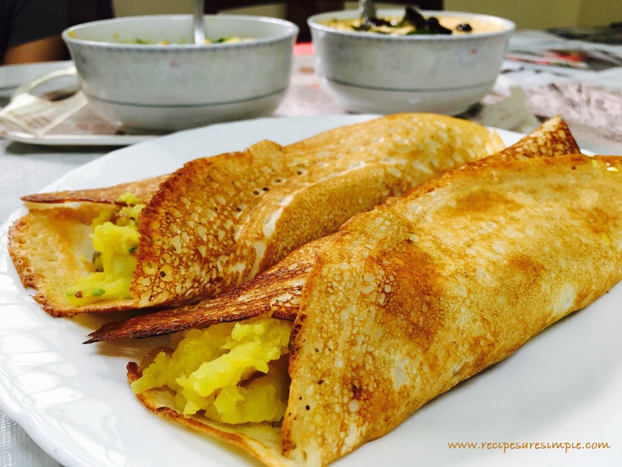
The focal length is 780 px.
Question: If you measured the white bowl with blue rim @ (181, 69) with a tape, what would you get along its longest side, in centimetres? Digits only.
Answer: 11.8

Question: depth of the white bowl with blue rim @ (181, 69)
(Unit: centimetres) Digits only.
Answer: 41.8

Question: What's the depth to the yellow potato filling @ (226, 371), in centimetres? Digits only.
Answer: 24.3

Question: Any idea how far the yellow potato filling @ (226, 371) is from the white bowl with blue rim @ (181, 69), in centimetres? Digits only.
Answer: 22.3

